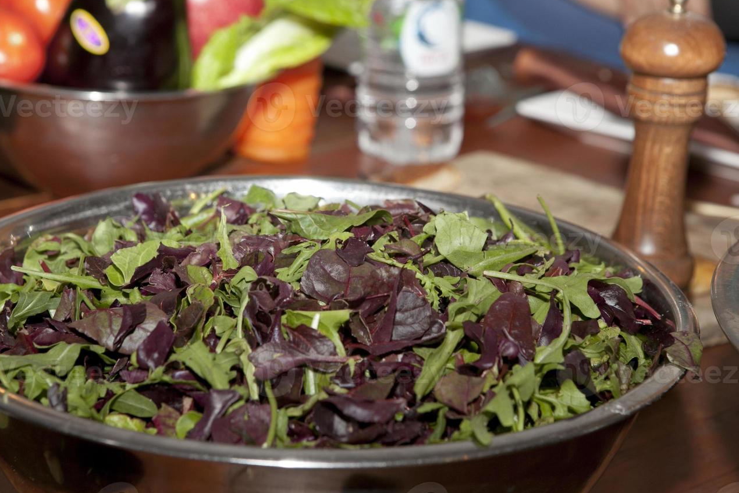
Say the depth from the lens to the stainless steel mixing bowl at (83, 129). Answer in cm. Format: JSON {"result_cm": 100.2}
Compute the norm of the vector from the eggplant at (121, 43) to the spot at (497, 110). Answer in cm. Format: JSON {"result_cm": 40.9}
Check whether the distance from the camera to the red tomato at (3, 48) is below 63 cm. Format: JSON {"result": false}
